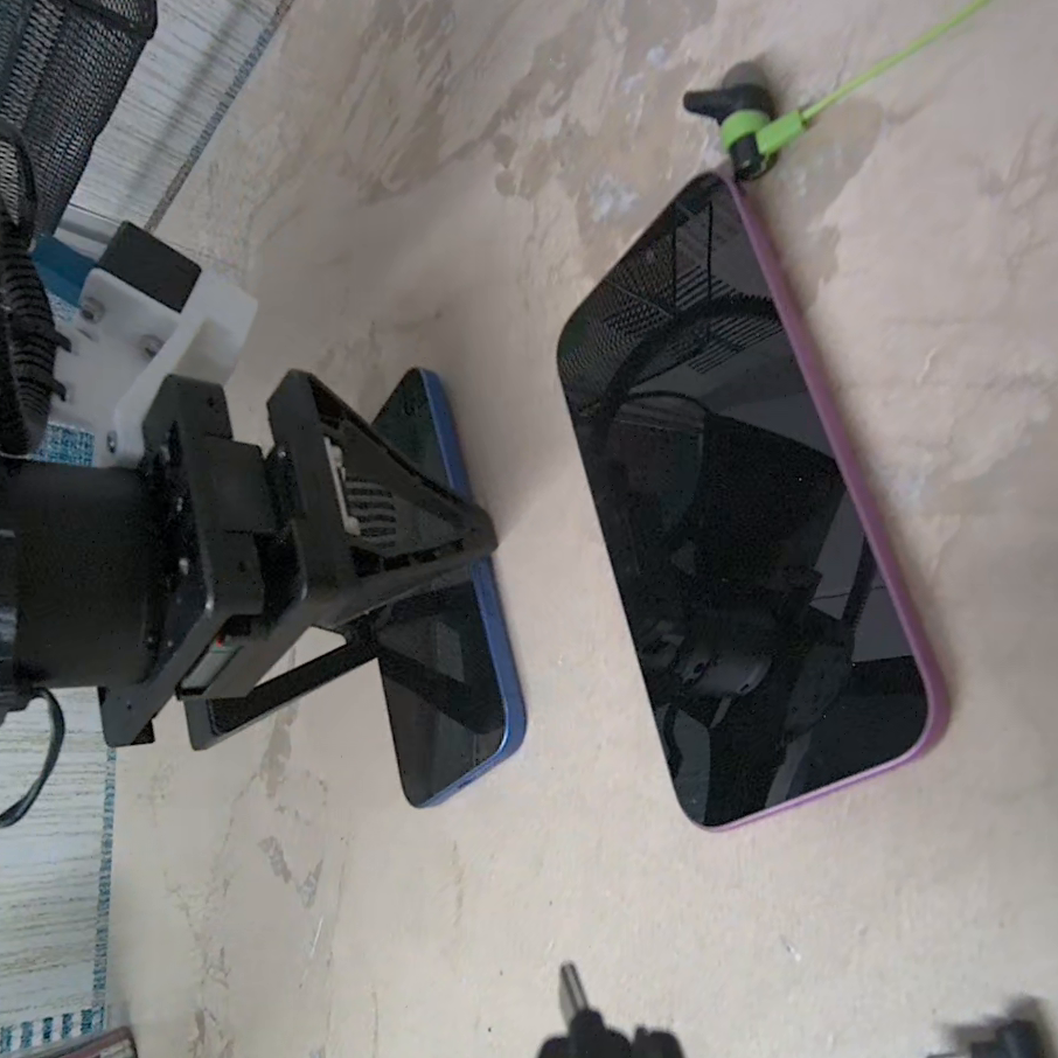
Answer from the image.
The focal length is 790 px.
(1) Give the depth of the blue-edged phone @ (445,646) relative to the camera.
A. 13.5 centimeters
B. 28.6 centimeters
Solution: B. 28.6 centimeters
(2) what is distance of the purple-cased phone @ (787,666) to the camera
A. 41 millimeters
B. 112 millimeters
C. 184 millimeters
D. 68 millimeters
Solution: C. 184 millimeters
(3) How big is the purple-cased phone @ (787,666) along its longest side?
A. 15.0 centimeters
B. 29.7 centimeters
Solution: A. 15.0 centimeters
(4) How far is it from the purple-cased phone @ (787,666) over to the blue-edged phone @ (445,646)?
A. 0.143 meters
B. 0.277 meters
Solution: A. 0.143 meters
